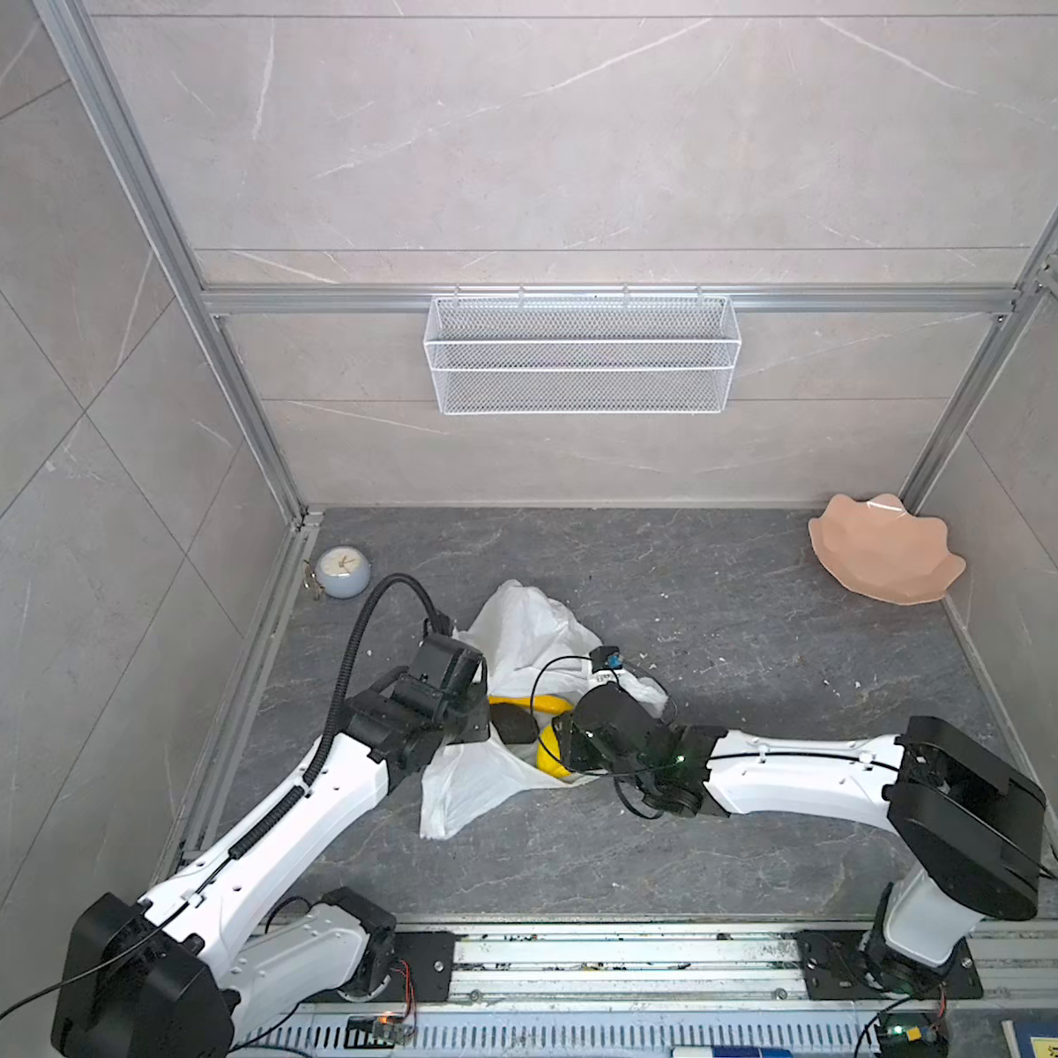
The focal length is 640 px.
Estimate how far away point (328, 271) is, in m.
0.912
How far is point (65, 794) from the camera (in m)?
0.720
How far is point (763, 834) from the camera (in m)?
0.851
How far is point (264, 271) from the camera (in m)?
0.916
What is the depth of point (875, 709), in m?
0.967
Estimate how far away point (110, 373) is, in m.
0.783
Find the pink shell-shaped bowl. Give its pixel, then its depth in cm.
(888, 553), 114.1 cm
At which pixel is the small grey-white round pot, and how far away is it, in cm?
(339, 570), 108.1 cm
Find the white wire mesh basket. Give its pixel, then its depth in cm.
(689, 362), 89.6 cm
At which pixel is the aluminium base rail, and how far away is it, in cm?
(548, 967), 76.1 cm
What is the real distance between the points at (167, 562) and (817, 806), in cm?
87.9
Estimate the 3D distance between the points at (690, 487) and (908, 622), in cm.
44.6
